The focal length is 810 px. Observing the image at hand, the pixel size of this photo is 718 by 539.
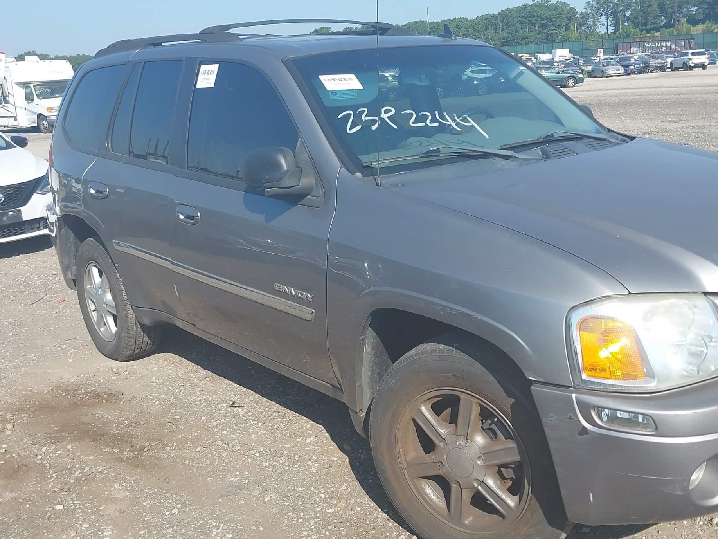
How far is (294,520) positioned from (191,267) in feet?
4.64

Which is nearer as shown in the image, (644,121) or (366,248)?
(366,248)

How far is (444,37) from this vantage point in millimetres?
4632

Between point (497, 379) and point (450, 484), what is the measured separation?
596mm

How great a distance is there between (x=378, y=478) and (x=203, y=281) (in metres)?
1.33

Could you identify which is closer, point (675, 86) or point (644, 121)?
point (644, 121)

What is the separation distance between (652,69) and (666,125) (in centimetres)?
4871

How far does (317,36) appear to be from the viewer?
14.7 feet

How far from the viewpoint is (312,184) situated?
3465 mm

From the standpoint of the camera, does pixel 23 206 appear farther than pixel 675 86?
No

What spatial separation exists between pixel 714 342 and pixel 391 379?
3.94 ft

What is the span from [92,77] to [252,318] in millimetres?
2577

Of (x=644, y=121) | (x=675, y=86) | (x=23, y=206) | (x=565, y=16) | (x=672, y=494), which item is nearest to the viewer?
(x=672, y=494)

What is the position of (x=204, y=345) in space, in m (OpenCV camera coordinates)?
(-1.09, 0.54, 5.88)

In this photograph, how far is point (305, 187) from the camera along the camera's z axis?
11.4 feet

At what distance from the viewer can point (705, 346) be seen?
246 cm

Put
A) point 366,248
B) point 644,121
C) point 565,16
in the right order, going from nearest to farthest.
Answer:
1. point 366,248
2. point 644,121
3. point 565,16

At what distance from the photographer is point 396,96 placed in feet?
12.6

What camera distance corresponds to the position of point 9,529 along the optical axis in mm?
3733

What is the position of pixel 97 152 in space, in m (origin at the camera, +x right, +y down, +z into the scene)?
(-1.65, -0.74, 5.22)

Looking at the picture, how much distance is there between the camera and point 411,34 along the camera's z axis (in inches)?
184

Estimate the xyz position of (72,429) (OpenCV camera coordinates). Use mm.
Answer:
(-1600, 898, 4709)

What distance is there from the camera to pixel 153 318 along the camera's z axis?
4.97 metres
